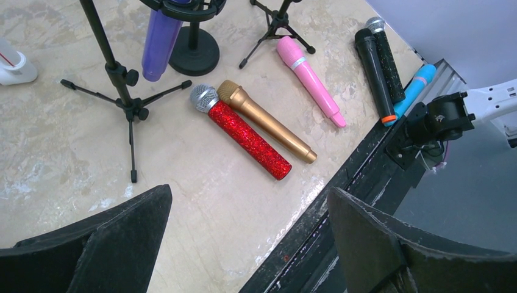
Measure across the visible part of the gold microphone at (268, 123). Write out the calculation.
Real size ≈ 23.3 cm
Endpoints: (221, 85), (314, 161)
Apparent size = √((314 − 221)² + (161 − 85)²) = 120 px
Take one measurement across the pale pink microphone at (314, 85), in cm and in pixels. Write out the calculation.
Real size ≈ 23.4 cm
Endpoints: (280, 39), (344, 125)
Apparent size = √((344 − 280)² + (125 − 39)²) = 107 px
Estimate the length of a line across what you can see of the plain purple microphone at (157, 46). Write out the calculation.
Real size ≈ 3.1 cm
Endpoints: (145, 42), (171, 51)
Apparent size = √((171 − 145)² + (51 − 42)²) = 28 px
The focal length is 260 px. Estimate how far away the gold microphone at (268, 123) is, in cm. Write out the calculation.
Depth = focal length × real size / apparent size = 260 × 23.3 / 120 = 50.5 cm
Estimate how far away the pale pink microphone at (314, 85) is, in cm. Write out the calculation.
Depth = focal length × real size / apparent size = 260 × 23.4 / 107 = 56.9 cm
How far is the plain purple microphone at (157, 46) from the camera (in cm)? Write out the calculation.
Depth = focal length × real size / apparent size = 260 × 3.1 / 28 = 28.8 cm
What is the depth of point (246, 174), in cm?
50.1
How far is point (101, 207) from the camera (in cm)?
41.6
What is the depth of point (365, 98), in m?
0.644
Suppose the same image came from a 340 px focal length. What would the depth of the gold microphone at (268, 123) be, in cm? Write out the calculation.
Depth = focal length × real size / apparent size = 340 × 23.3 / 120 = 66.0 cm
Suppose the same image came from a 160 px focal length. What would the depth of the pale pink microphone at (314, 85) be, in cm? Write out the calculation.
Depth = focal length × real size / apparent size = 160 × 23.4 / 107 = 35.0 cm
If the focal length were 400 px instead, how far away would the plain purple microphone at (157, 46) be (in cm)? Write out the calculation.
Depth = focal length × real size / apparent size = 400 × 3.1 / 28 = 44.3 cm
